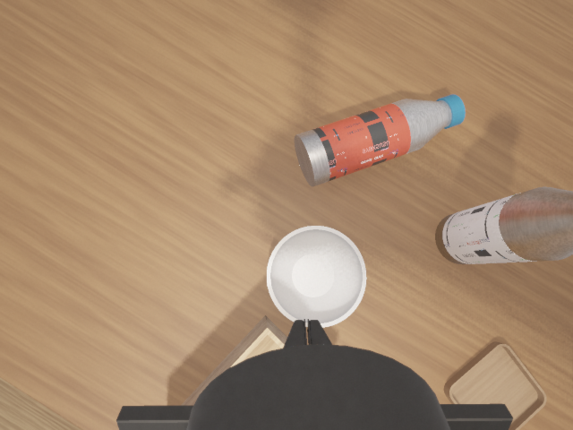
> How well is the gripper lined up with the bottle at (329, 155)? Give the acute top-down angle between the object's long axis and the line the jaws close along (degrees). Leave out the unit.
20
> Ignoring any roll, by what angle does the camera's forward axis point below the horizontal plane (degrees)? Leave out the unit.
80
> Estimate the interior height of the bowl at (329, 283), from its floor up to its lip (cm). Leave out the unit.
2.3
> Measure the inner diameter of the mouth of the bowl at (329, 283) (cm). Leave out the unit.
8.2
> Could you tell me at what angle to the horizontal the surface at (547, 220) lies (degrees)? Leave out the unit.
69
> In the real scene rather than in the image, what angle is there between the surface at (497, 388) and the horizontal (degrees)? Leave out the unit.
0
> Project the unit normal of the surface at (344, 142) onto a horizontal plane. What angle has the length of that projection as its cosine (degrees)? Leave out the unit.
85
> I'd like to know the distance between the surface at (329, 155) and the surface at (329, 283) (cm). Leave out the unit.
11.9
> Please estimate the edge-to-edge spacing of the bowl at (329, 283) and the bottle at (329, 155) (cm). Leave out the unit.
3.6
